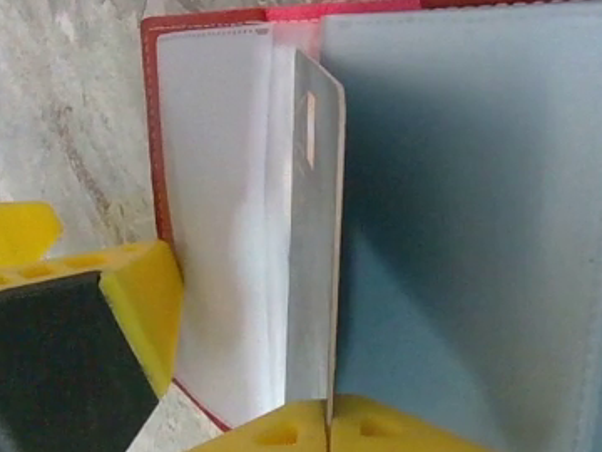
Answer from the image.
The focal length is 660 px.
| far object the spot at (219, 71) vs the spot at (14, 208) | the spot at (14, 208) |
| deeper object, the spot at (295, 293) vs the spot at (293, 442) | the spot at (295, 293) |
| the spot at (363, 203)/the spot at (592, 410) farther from lens | the spot at (363, 203) |
| the spot at (482, 245) depth | 96 mm |
